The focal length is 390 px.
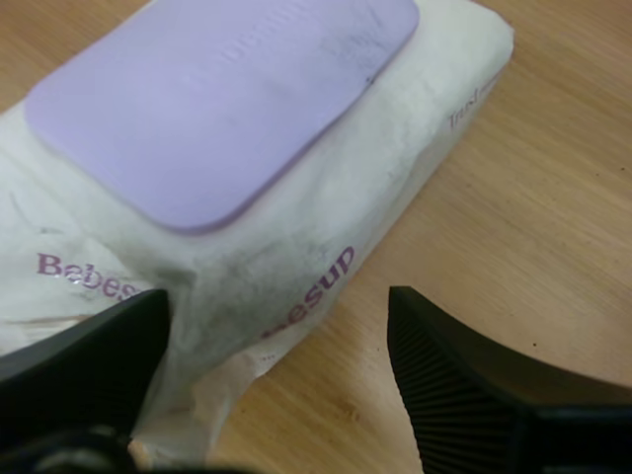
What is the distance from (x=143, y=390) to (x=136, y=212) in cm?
4.1

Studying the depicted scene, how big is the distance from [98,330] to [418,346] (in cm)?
6.8

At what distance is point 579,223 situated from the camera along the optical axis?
18.8cm

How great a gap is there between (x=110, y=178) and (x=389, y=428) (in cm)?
13.4

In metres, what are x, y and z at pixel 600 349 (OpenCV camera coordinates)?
(0.123, 0.050, 0.168)

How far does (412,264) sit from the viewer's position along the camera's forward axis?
0.578ft

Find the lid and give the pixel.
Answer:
[218, 99]

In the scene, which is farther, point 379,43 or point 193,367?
point 379,43

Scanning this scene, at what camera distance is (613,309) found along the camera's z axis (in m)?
0.17

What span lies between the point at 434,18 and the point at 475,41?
1.6 centimetres

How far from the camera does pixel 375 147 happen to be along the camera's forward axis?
10.9 cm

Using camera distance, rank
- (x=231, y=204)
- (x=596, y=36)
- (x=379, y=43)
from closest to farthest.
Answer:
(x=231, y=204) → (x=379, y=43) → (x=596, y=36)

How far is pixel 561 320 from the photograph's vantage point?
0.17m

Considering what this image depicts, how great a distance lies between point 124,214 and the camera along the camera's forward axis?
91mm

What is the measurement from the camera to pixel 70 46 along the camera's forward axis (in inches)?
8.04

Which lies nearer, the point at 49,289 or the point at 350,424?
the point at 49,289

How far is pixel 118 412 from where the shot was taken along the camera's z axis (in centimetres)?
7.9

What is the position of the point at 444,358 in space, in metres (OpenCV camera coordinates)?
(0.023, 0.024, 0.073)
